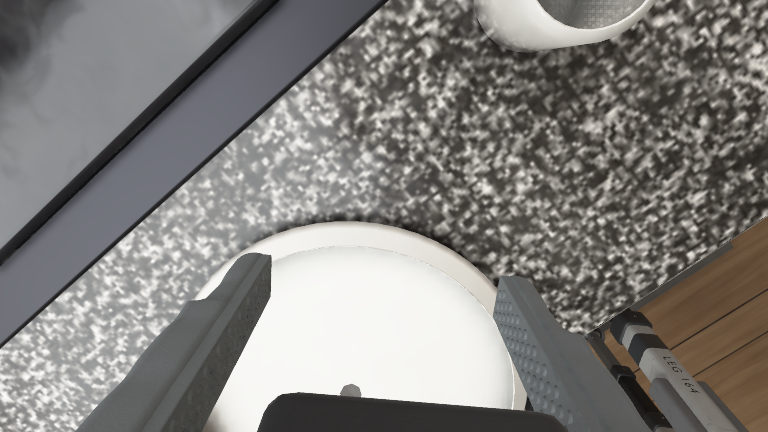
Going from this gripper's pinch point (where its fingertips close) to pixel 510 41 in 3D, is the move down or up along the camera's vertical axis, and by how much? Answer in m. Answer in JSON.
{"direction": "up", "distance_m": 0.121}

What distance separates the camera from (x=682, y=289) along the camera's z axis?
1.369m

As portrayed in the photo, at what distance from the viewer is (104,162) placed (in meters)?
0.297

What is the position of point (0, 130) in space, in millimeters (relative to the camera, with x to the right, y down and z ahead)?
(-237, -53, 286)

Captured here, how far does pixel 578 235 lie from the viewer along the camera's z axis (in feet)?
1.065

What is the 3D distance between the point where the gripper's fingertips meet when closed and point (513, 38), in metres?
0.158

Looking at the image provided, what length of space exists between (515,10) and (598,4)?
7.8 centimetres

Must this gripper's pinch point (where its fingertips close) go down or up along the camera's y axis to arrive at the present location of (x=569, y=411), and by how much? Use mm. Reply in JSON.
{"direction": "down", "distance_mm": 18}

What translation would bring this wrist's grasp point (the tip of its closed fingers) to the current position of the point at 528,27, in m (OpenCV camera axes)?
(0.065, -0.110, 0.043)

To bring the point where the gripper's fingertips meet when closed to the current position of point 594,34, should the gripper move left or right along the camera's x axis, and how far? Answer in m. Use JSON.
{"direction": "right", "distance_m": 0.090}

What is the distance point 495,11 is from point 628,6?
6.1cm

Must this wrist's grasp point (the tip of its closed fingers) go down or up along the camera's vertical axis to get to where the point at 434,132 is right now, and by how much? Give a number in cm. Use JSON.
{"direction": "up", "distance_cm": 8.0}

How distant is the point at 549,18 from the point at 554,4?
10.1 centimetres

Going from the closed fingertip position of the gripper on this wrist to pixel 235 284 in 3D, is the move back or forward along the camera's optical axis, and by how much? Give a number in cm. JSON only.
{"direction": "back", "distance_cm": 2.9}

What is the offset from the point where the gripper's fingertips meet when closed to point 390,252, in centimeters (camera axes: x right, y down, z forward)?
(0.4, 0.1, 15.9)

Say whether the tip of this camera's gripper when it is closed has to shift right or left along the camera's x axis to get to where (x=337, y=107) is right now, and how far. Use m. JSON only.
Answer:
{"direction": "left", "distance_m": 0.030}

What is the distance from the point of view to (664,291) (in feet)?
4.455

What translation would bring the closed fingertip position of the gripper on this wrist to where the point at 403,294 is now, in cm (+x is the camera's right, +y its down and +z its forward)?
(1.4, 3.2, 16.8)

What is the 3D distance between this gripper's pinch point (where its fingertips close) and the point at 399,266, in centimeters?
16.3

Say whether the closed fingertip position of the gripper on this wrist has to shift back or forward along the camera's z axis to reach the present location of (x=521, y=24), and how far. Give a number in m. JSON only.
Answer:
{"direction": "forward", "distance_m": 0.047}
